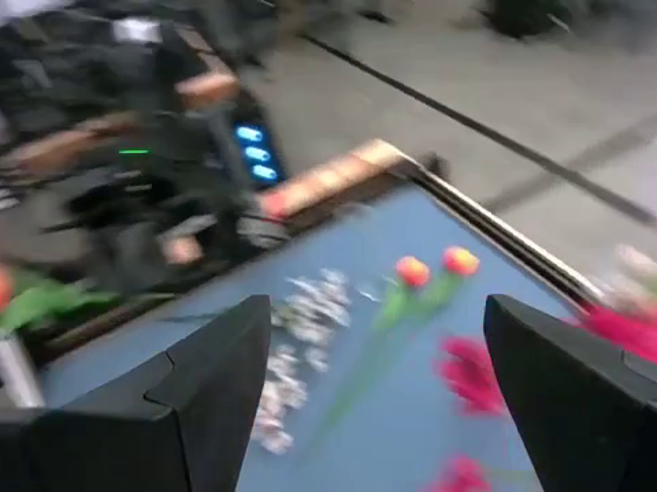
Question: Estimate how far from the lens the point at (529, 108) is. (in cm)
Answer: 262.5 cm.

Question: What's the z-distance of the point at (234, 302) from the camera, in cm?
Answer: 74.6 cm.

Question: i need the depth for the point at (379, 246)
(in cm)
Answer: 76.1 cm.

